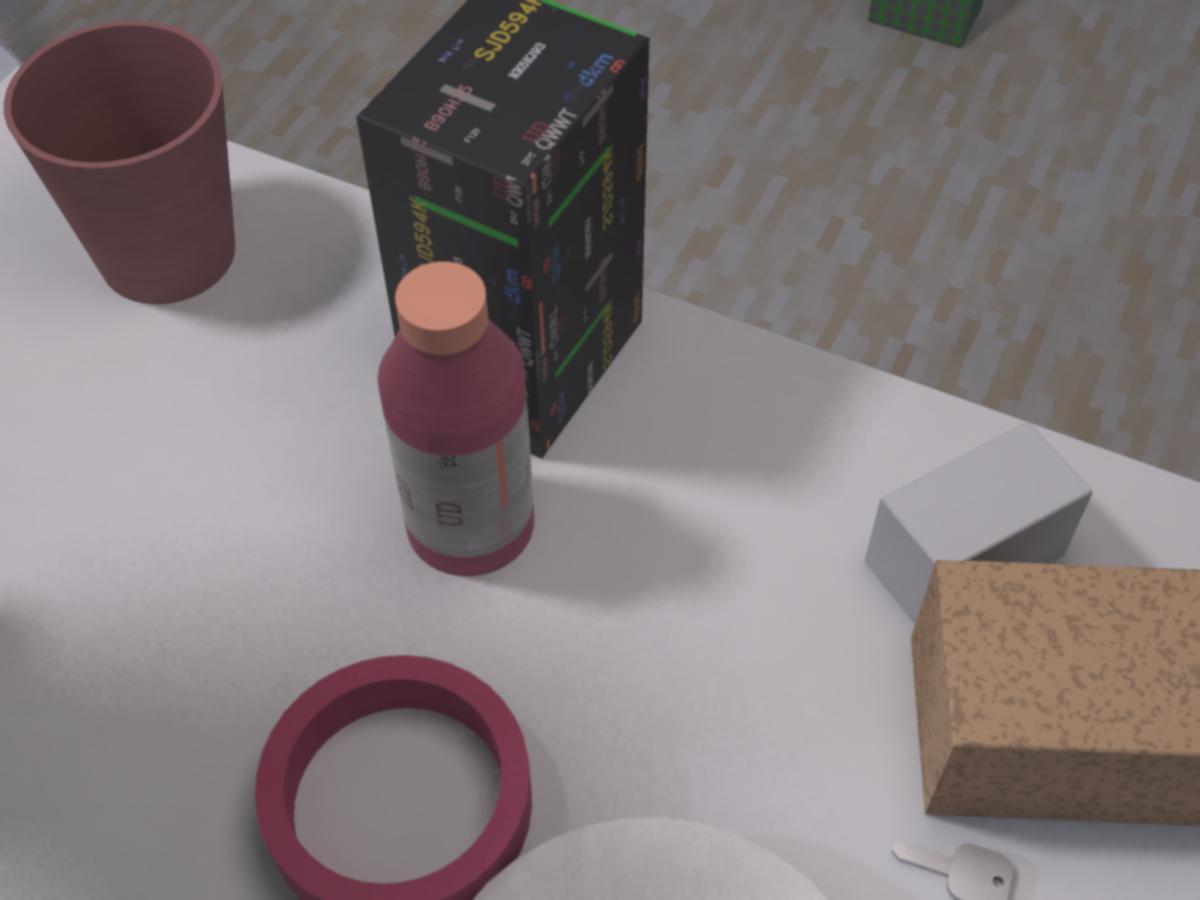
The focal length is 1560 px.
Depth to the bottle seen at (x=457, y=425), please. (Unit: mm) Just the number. 540
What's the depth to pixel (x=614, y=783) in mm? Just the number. 569
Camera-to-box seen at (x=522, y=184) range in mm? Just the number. 523
